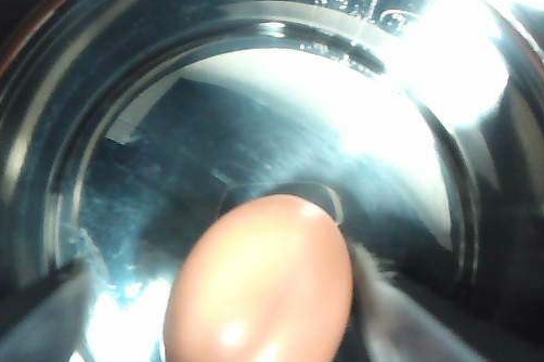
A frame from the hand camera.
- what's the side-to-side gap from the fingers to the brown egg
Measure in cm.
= 0.7 to the right
